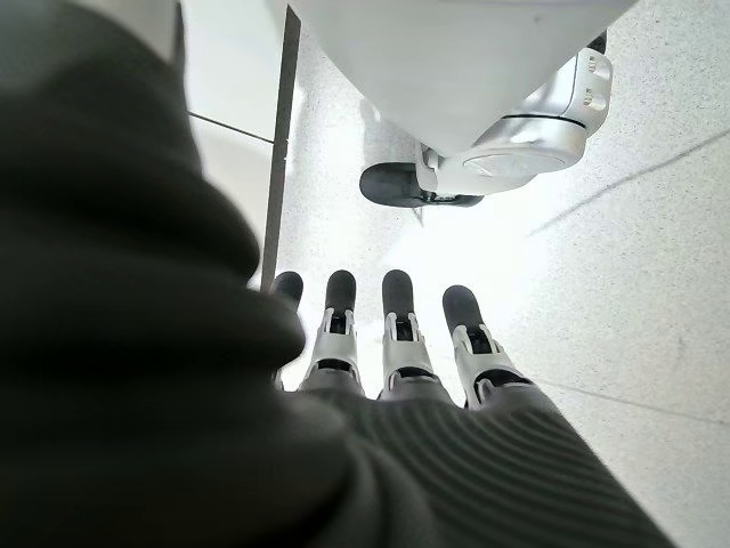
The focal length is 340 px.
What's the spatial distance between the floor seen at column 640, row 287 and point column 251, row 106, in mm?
597

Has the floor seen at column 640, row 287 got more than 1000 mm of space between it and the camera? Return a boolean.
False

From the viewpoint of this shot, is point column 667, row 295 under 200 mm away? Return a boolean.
False

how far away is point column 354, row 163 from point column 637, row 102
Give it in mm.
393

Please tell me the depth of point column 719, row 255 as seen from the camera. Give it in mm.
452

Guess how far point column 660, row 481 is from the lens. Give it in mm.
517

